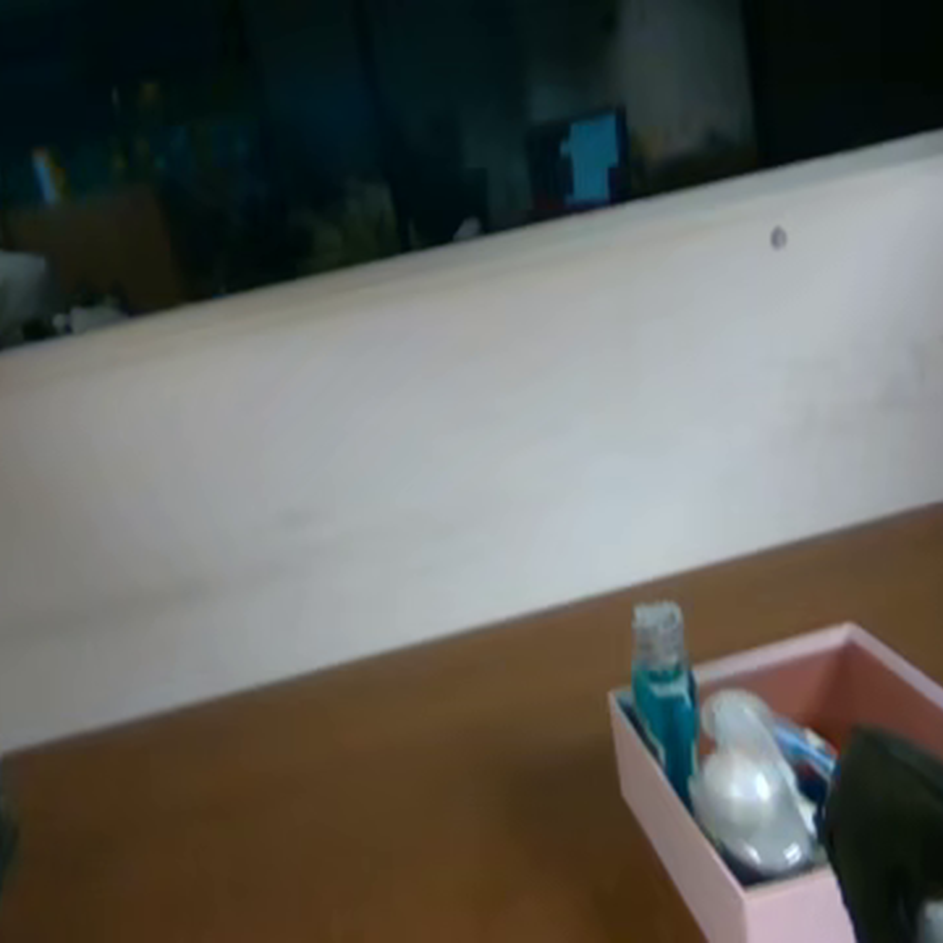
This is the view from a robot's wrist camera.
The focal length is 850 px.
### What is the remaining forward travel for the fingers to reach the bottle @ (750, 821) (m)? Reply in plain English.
About 0.251m.

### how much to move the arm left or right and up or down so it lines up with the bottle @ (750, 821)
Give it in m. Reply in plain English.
About 0.173m right and 0.290m down.

